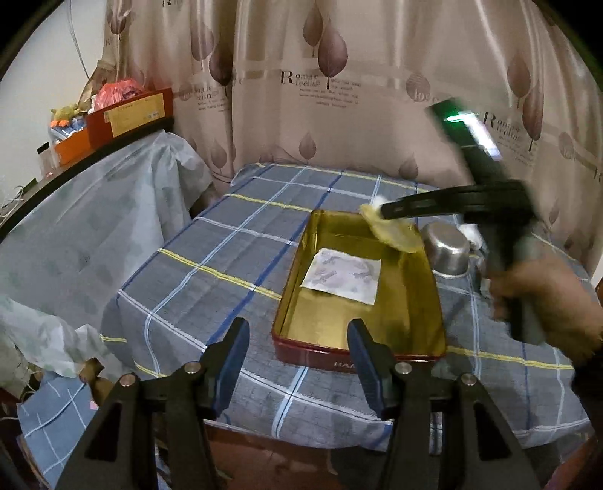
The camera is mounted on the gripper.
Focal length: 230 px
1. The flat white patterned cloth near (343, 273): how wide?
97 mm
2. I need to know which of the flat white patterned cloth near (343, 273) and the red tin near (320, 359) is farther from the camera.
The flat white patterned cloth
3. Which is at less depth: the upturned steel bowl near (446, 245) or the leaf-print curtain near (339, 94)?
The upturned steel bowl
